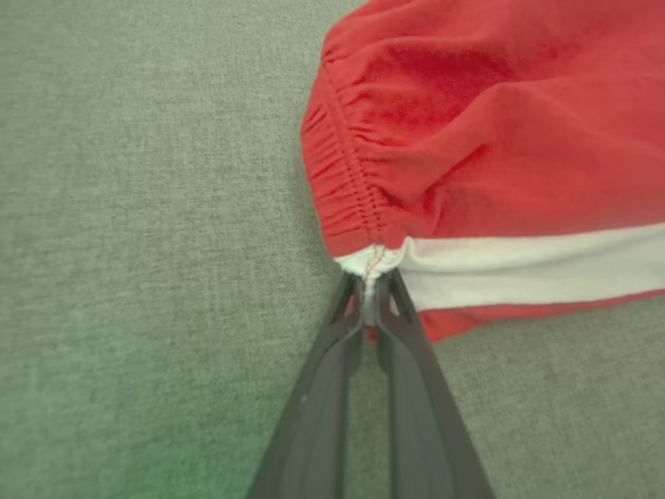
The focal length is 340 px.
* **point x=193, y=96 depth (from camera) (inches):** 6
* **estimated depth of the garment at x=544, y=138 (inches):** 4
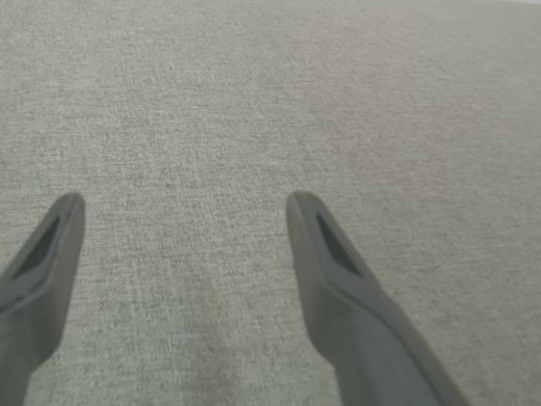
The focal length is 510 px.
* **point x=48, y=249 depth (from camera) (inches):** 3
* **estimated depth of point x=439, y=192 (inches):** 9
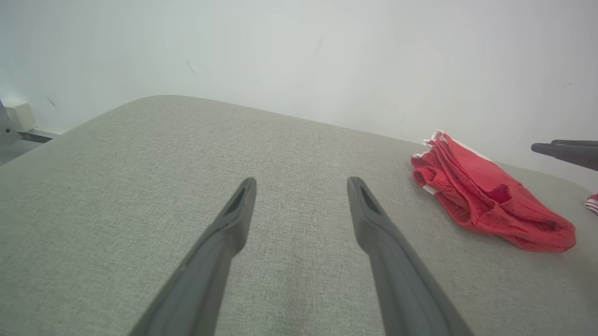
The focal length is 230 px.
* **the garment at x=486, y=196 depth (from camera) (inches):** 10
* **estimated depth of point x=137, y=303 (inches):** 6
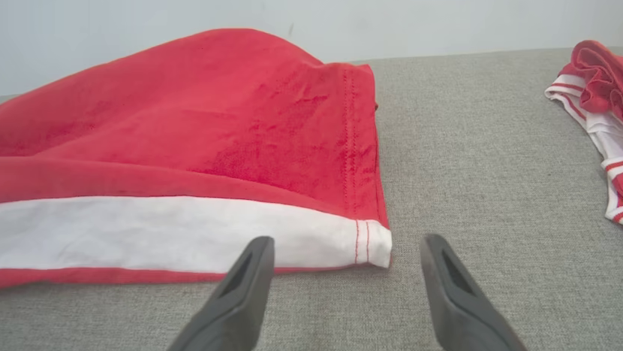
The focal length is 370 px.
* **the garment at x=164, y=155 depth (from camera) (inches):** 9
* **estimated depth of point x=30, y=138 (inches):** 10
